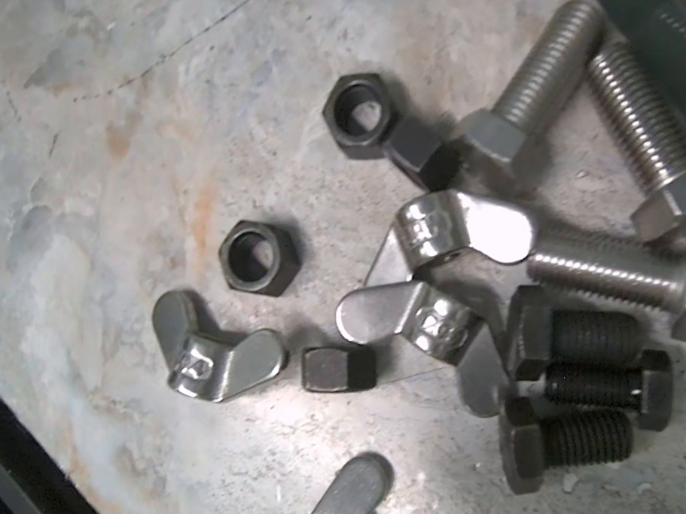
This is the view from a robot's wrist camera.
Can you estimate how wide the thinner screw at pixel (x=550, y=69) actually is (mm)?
15 millimetres
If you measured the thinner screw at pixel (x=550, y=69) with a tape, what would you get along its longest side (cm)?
3.6 centimetres
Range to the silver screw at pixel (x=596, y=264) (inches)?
5.3 inches
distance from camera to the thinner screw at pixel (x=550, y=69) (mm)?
136 millimetres
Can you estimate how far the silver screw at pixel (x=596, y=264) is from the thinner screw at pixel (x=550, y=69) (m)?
0.050 metres
